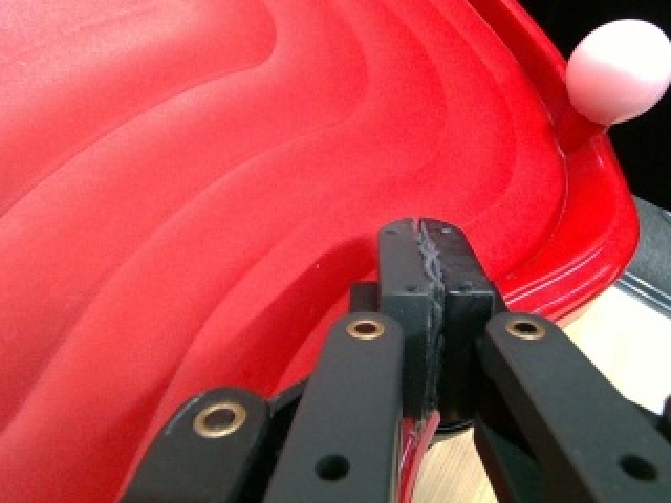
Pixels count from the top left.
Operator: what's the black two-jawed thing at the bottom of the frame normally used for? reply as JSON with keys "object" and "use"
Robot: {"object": "robot gripper", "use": "grasping and holding objects"}
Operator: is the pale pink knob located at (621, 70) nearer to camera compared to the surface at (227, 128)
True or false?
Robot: False
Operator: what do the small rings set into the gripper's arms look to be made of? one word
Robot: brass
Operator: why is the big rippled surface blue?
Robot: It isn't blue, the big rippled surface is red.
